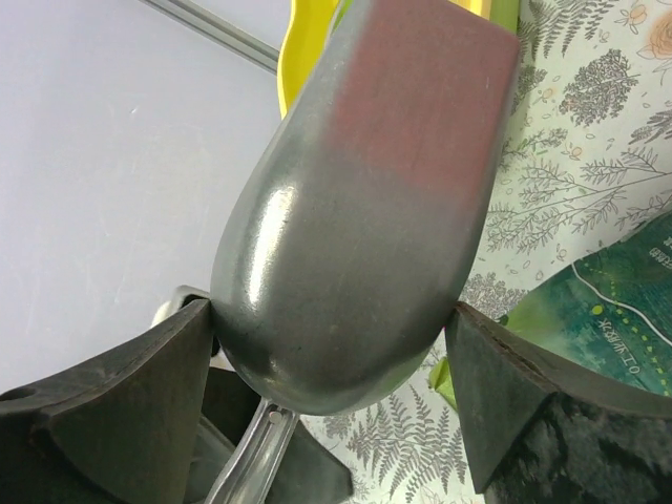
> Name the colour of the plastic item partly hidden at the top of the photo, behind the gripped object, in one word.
Yellow
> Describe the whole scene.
Two dark gripper fingers hold a shiny grey metal scoop over a pale surface printed with leaves and flowers. A green package lies on the right and a yellow item sits behind the scoop. A plain pale grey surface fills the left side.
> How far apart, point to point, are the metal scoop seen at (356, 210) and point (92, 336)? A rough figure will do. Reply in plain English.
Point (92, 336) lies at a distance from the metal scoop seen at (356, 210) of about 696 mm.
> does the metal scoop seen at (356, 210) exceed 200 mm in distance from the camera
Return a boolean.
false
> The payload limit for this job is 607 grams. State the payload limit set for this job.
The payload limit is 607 grams.
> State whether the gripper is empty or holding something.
Holding something
